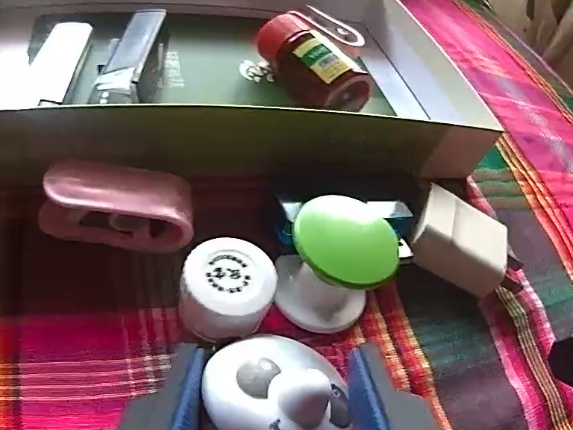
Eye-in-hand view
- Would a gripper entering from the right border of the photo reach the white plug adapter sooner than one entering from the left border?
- yes
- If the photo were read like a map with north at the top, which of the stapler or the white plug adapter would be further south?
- the white plug adapter
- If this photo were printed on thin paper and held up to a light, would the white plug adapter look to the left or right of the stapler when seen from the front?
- right
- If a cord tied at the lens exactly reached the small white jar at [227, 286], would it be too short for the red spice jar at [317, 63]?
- yes
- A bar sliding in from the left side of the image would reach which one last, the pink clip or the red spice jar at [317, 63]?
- the red spice jar
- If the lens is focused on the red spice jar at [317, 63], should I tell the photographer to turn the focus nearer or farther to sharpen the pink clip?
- nearer
